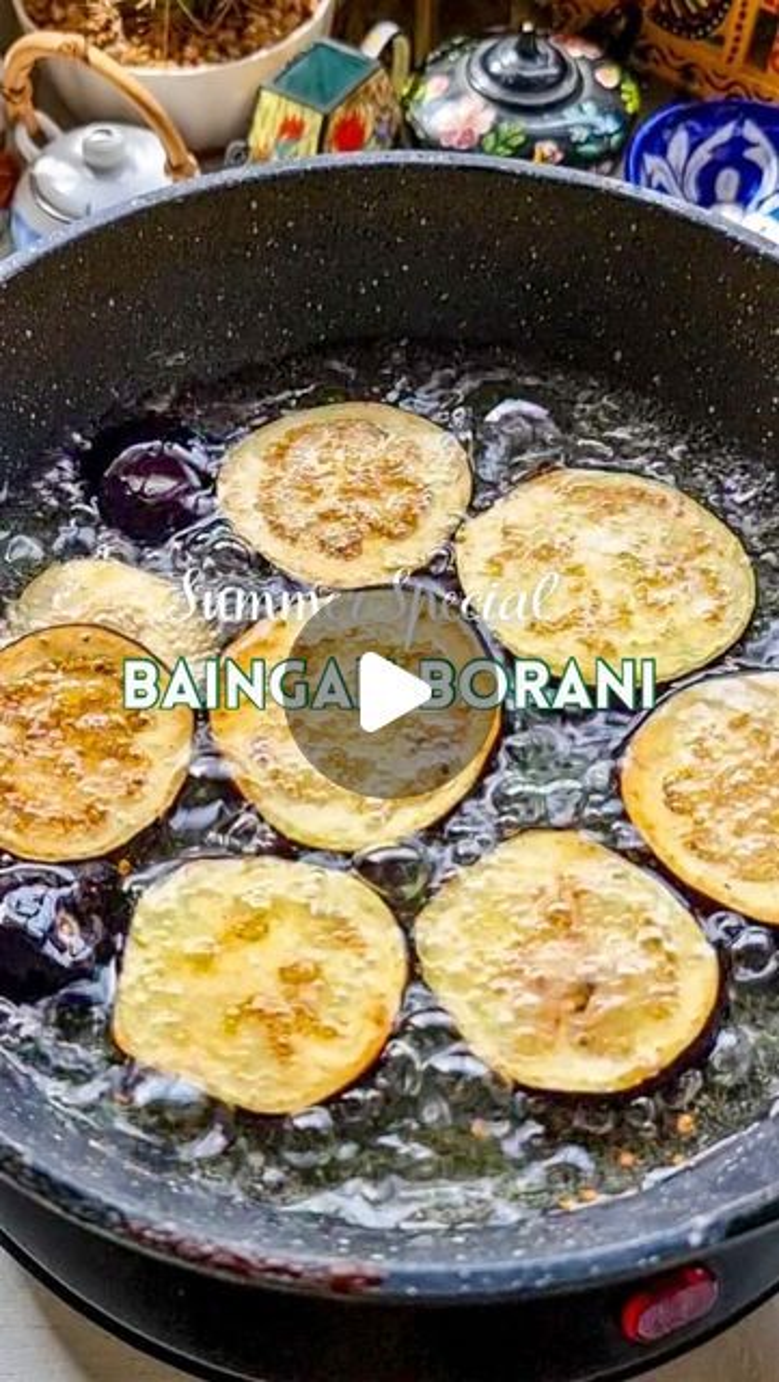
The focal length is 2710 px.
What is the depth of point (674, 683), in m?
0.804
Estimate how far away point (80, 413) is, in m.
0.863
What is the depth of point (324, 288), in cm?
88.1
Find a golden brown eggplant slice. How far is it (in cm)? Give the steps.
Location: (568, 966)
Edges: (430, 903), (704, 1028)
Apparent span = √((704 − 430)² + (1028 − 903)²) = 301 px
Actual span ≈ 8.3 cm
Depth = focal length × actual span ÷ apparent span = 2710 × 8.3 ÷ 301 = 74.7 cm
